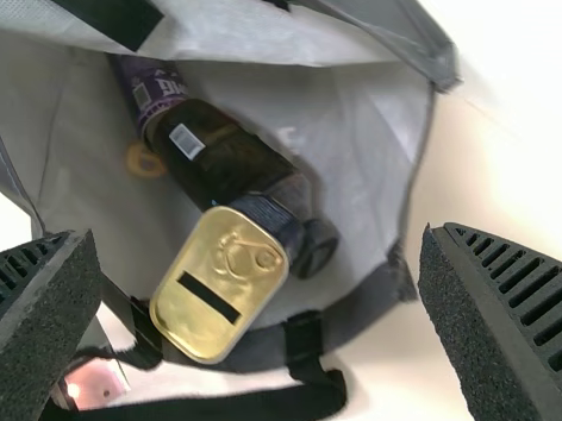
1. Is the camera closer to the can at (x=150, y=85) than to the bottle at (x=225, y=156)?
Nope.
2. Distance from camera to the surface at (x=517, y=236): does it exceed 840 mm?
Nope.
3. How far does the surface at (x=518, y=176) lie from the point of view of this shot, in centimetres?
38.9 cm from the camera.
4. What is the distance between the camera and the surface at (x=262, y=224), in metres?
It's 0.263 m away.
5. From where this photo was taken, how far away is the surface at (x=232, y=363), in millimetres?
Looks like 309 mm.
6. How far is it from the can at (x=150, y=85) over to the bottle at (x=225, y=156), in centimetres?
It comes to 11.3 cm.
